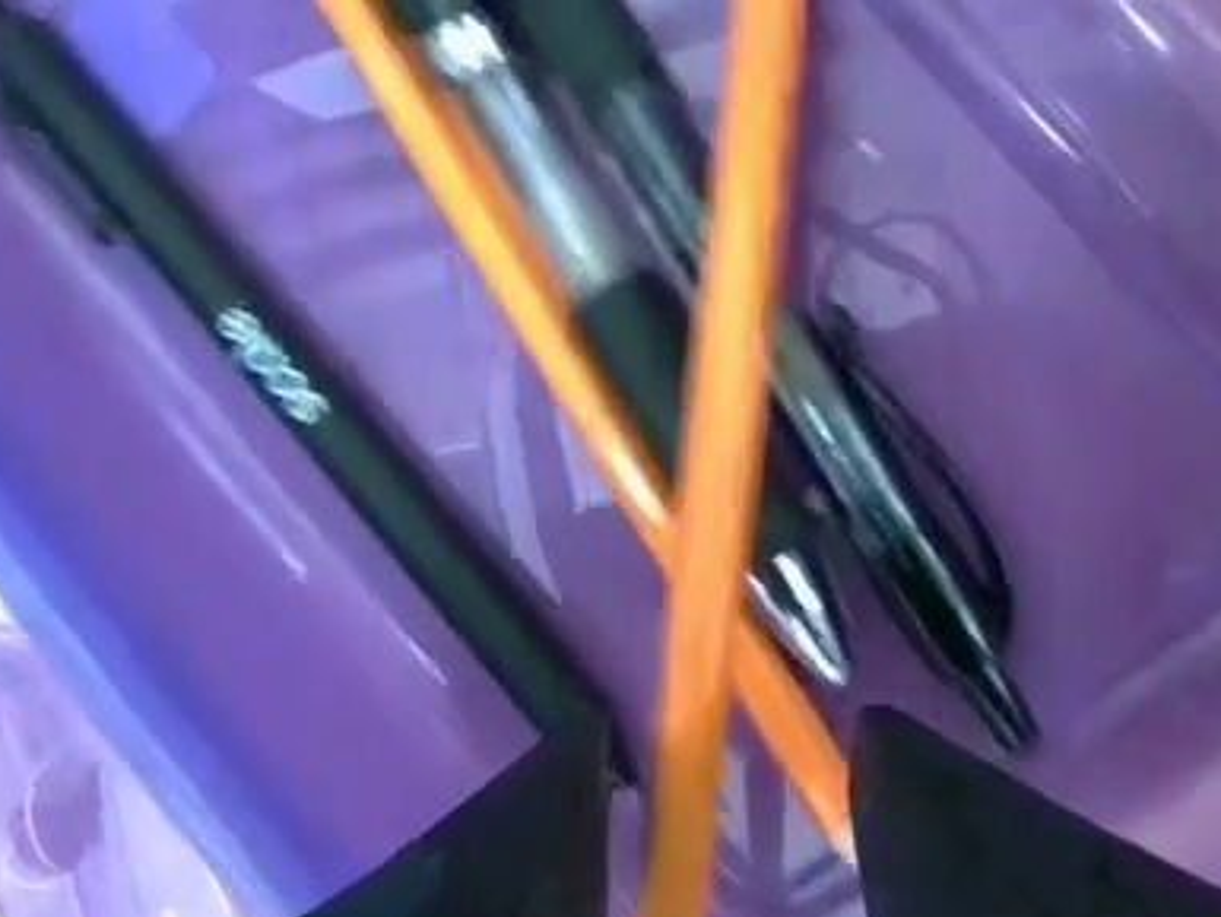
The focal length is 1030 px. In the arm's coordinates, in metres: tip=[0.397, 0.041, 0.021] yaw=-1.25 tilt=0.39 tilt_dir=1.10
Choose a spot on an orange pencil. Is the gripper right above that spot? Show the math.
Orange pencil: at (708, 512)
Where the gripper would land: (738, 759)
Gap right in the image ≈ -0.004 m
Gap up in the image ≈ 0.027 m
Image right, in the arm's axes = (cos(yaw), sin(yaw)) = (cos(-1.25), sin(-1.25)) = (0.315, -0.949)
Image up, in the arm's axes = (-sin(yaw), cos(yaw)) = (0.949, 0.315)
Move = gap right * image right + gap up * image up = -0.004 * (0.315, -0.949) + 0.027 * (0.949, 0.315) = (0.024, 0.012) m
New position = tip + move = (0.397, 0.041) + (0.024, 0.012) = (0.421, 0.053) m
Distance to move = sqrt(0.024^2 + 0.012^2) = 0.027 m
Lined up (within 0.02 m)? 0.027 >= 0.02, so no
